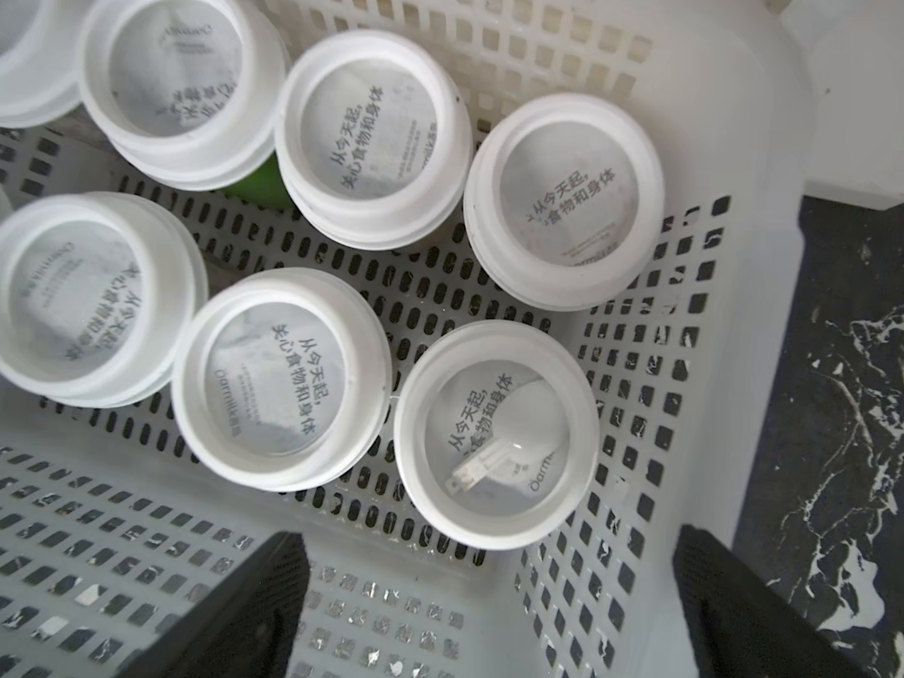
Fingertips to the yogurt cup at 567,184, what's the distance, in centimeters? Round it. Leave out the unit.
11

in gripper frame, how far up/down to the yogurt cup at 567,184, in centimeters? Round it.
6 up

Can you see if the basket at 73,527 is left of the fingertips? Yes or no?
Yes

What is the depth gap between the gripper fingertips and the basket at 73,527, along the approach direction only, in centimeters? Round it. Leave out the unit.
6

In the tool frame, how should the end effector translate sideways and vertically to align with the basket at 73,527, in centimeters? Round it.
18 left and 7 down

